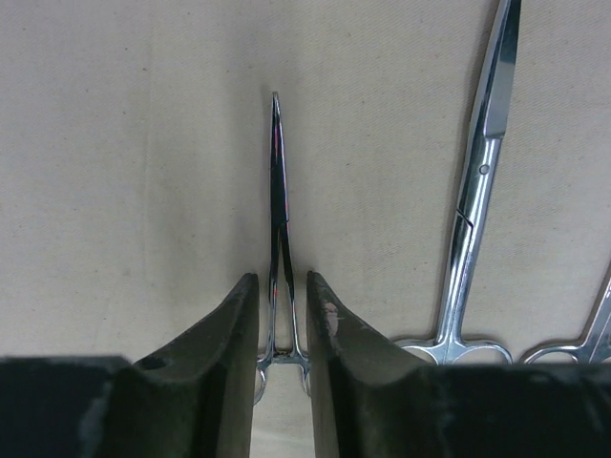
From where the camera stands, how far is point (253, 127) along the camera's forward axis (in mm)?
127

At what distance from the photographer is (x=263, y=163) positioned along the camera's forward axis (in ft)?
0.43

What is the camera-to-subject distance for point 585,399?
0.03 m

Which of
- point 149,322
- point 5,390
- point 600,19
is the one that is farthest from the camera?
point 149,322

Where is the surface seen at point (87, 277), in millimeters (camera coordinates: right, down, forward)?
(-79, 18, 146)

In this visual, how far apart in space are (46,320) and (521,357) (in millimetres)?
187

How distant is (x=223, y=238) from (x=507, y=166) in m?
0.10

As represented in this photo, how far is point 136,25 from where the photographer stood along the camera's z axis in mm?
115

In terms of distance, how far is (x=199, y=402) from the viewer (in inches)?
2.08

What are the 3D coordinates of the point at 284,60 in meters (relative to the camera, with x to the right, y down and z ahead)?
(-0.006, -0.049, 0.120)

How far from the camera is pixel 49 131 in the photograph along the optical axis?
125 mm

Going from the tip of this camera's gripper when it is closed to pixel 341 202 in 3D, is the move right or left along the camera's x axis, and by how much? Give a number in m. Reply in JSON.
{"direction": "right", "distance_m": 0.020}

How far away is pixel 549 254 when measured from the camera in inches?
5.86

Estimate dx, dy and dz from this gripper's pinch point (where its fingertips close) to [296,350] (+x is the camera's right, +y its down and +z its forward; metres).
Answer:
(0.005, 0.029, 0.012)

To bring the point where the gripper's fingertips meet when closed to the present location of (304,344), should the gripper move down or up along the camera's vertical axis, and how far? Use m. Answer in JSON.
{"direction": "down", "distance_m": 0.026}

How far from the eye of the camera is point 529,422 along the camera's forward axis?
0.03 meters

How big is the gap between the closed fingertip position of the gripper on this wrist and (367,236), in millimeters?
34

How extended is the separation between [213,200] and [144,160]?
0.99 inches

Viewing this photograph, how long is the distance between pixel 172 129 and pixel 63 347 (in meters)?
0.10

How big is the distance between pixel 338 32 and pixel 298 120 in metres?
0.03

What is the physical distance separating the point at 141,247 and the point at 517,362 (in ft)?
0.50

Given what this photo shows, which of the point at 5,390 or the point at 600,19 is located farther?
the point at 600,19

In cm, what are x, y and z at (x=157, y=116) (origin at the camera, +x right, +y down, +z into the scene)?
(-4.6, -3.5, 12.5)

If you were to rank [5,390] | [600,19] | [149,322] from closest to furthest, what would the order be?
[5,390]
[600,19]
[149,322]

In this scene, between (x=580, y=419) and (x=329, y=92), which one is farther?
(x=329, y=92)

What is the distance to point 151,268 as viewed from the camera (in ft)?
0.48

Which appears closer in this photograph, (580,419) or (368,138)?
(580,419)
